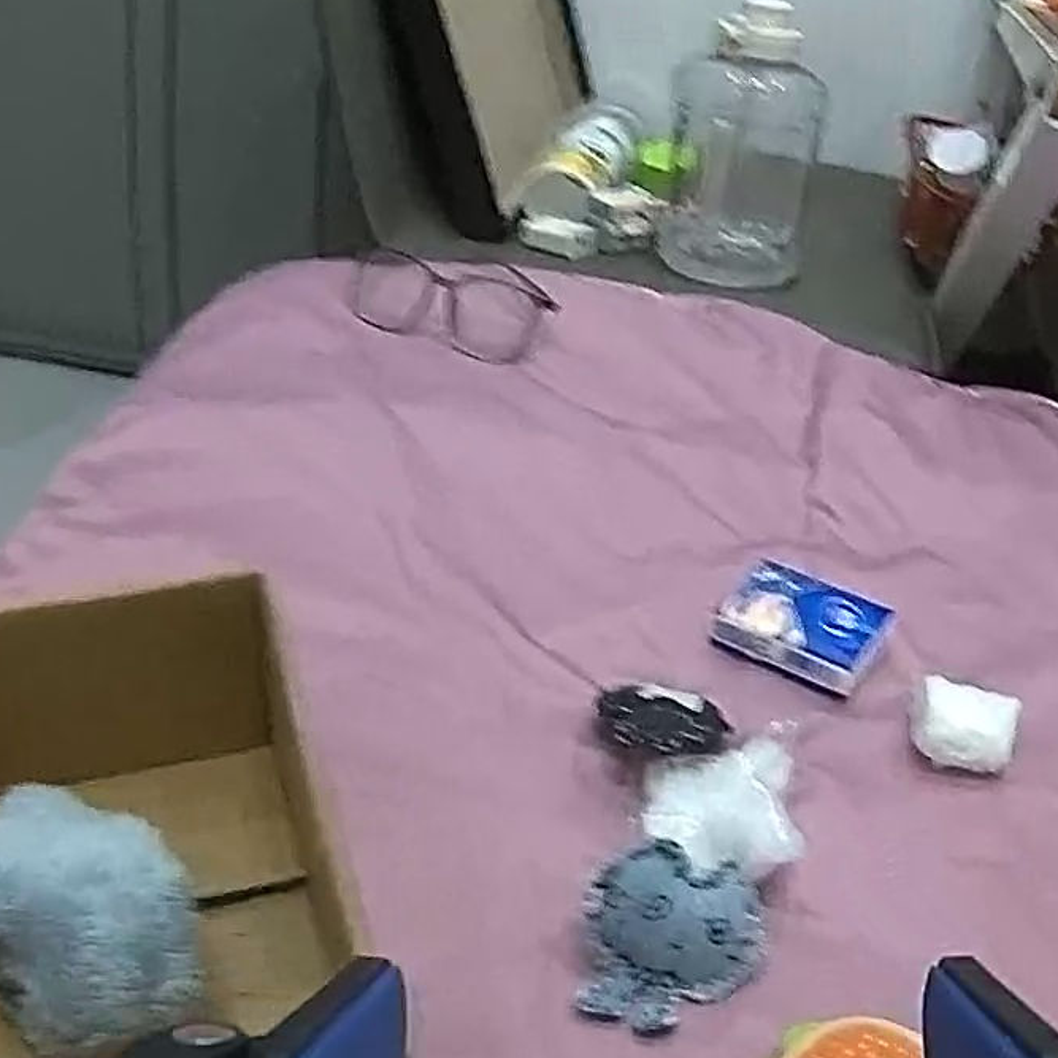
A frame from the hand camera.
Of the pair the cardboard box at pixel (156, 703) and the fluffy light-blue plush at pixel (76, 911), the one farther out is the cardboard box.
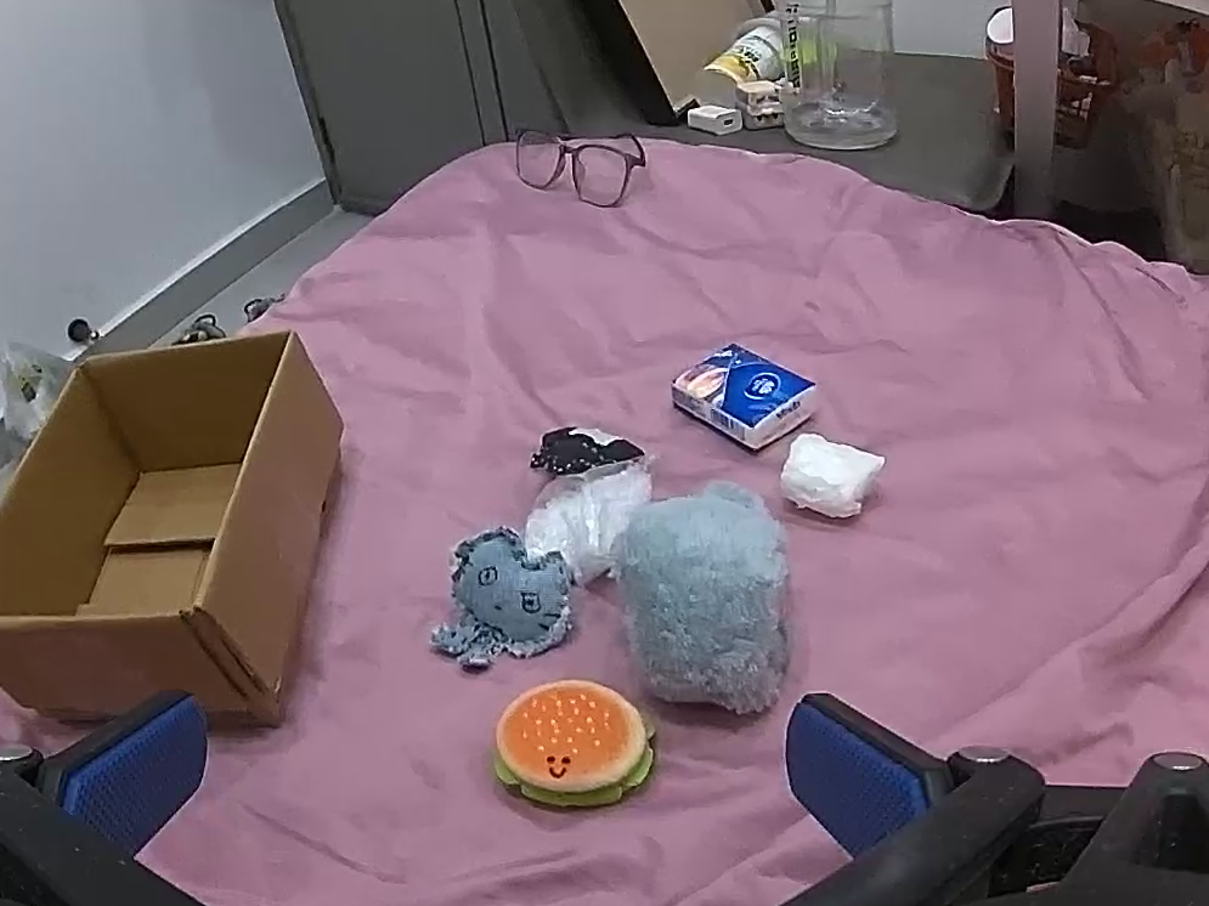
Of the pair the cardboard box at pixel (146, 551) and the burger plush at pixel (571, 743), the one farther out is the cardboard box.
